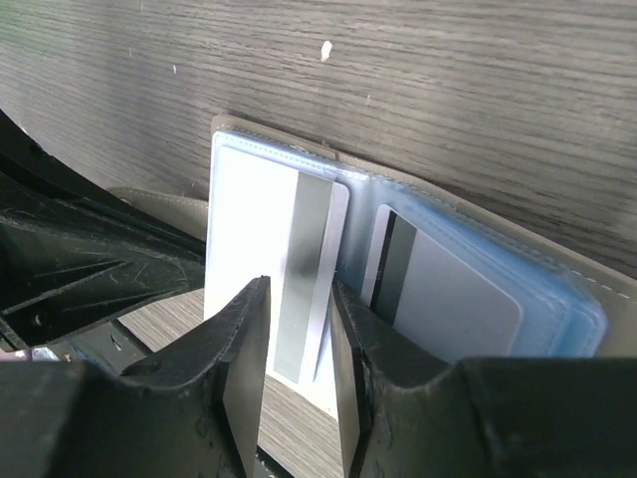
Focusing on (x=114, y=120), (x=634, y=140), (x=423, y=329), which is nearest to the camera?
(x=634, y=140)

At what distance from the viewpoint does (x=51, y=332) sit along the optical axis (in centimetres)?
17.3

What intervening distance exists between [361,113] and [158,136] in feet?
0.373

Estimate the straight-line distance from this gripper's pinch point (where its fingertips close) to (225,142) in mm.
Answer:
59

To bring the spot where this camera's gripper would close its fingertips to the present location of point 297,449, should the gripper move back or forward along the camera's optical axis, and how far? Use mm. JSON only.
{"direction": "forward", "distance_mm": 51}

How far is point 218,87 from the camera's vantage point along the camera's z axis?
0.167 metres

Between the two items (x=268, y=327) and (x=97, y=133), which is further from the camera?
(x=97, y=133)

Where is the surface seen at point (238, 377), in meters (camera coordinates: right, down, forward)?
(-0.015, 0.026, 0.079)

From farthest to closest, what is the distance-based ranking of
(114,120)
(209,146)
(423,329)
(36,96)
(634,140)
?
1. (36,96)
2. (114,120)
3. (209,146)
4. (423,329)
5. (634,140)

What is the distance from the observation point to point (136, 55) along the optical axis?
0.194 meters

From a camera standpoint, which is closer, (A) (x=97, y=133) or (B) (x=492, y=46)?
(B) (x=492, y=46)

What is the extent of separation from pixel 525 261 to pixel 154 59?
0.169m

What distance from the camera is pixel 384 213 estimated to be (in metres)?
0.126

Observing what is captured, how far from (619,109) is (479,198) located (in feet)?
0.118

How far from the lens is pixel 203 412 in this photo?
2.19 inches

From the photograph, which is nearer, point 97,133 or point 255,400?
point 255,400

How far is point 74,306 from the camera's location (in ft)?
0.580

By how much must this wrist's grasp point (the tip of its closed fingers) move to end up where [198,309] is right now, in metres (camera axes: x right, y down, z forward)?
(-0.054, 0.019, 0.072)

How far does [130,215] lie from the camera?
0.170 metres

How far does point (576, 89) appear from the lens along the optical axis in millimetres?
97

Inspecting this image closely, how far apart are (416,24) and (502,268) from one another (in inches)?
2.64

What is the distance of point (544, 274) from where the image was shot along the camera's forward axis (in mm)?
102

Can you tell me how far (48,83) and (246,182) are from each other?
0.632ft

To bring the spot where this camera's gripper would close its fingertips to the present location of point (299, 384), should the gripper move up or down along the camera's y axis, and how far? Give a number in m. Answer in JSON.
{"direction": "down", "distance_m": 0.039}

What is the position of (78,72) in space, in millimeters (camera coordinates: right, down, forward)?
(-133, -92, 232)

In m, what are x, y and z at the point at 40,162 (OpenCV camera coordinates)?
(-0.103, -0.028, 0.155)

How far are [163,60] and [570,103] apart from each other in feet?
0.518
